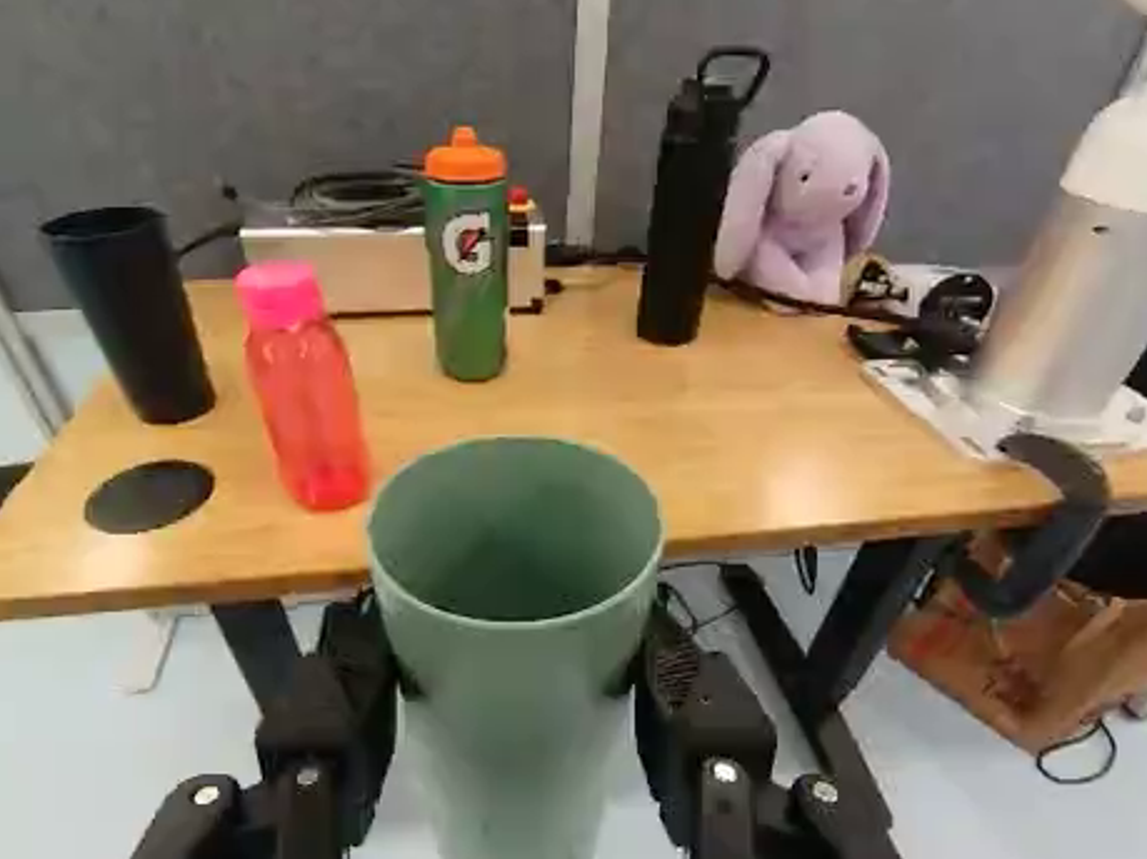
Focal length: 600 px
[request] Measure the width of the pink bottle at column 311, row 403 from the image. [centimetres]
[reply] 6.5
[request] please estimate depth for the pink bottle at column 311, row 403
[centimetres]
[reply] 39.5
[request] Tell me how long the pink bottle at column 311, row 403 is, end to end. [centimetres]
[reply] 17.2
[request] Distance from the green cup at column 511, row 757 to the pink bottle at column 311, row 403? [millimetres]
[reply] 308
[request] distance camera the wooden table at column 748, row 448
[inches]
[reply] 20.8
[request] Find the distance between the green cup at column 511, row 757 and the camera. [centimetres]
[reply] 15.7
